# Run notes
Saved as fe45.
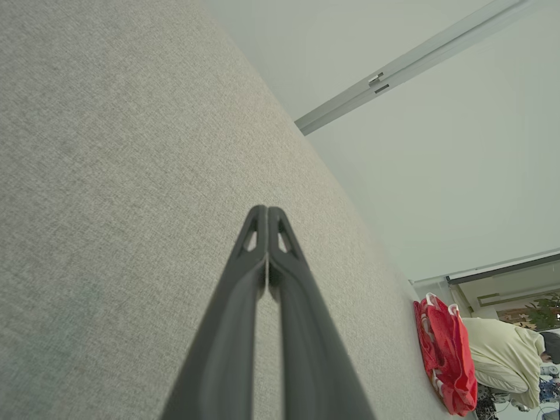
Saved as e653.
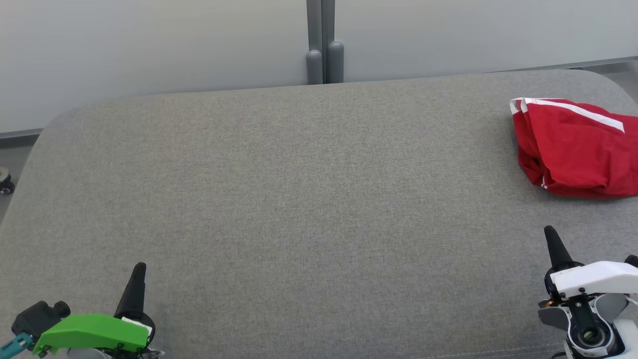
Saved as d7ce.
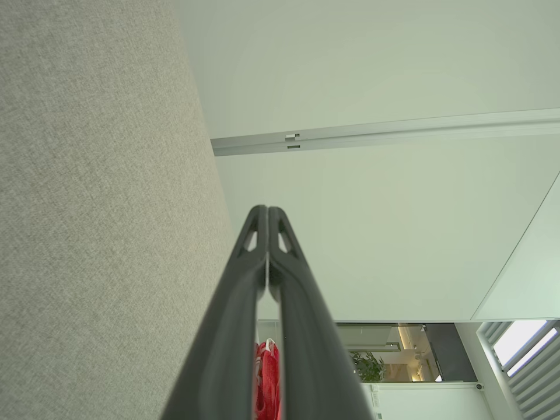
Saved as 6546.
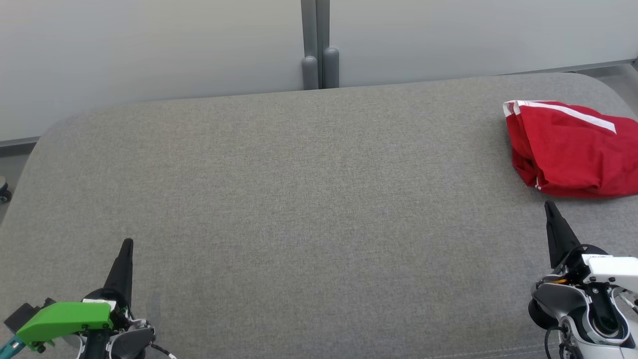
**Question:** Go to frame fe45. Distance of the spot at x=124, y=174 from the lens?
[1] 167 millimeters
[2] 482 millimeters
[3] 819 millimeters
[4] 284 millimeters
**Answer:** 1

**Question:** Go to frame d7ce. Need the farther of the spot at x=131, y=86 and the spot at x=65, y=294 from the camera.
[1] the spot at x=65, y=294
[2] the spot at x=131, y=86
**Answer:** 2

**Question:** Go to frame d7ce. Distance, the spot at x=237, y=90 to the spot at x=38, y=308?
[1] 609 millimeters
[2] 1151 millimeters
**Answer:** 1

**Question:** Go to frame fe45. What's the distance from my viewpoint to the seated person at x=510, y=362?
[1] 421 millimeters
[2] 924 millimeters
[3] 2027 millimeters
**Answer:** 3

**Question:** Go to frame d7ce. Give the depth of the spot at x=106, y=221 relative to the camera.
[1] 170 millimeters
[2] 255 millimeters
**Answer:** 1

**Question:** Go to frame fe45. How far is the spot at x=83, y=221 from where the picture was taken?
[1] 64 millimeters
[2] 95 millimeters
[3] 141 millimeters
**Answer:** 3

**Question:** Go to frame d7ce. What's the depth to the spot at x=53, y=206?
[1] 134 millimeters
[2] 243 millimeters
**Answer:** 1

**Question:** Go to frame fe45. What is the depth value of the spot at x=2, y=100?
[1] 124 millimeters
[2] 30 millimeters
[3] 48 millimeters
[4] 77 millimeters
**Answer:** 1

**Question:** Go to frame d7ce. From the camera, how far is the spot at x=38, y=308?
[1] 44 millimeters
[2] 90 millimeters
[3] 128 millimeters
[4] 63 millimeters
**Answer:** 3

